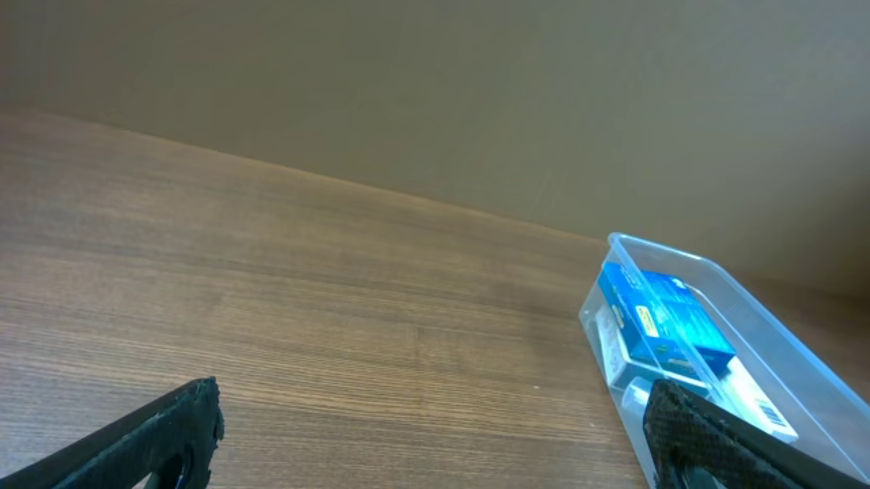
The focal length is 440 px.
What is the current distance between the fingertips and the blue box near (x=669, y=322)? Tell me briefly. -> Approximately 33.4 cm.
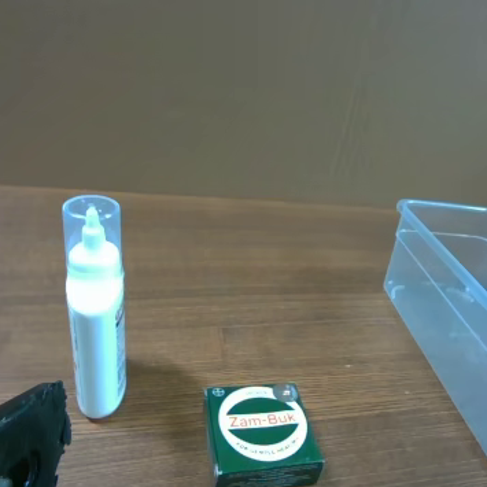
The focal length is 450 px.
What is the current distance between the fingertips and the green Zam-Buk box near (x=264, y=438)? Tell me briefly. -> Approximately 19.1 cm.
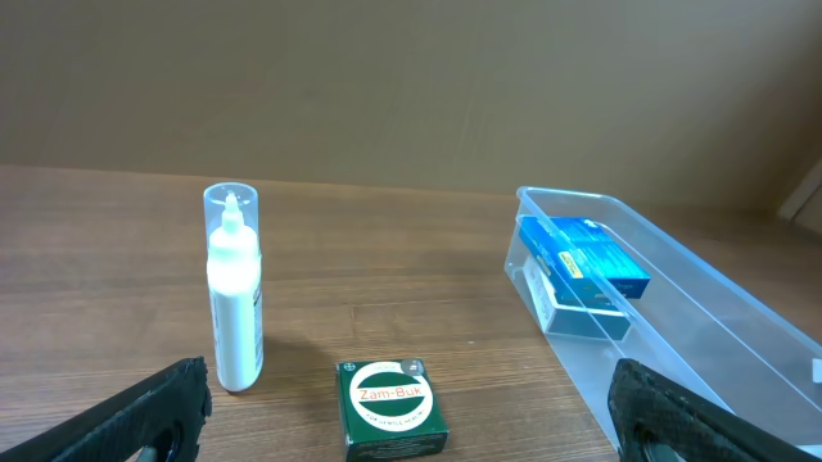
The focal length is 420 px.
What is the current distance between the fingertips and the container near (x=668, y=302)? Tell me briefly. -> Approximately 39.4 cm.
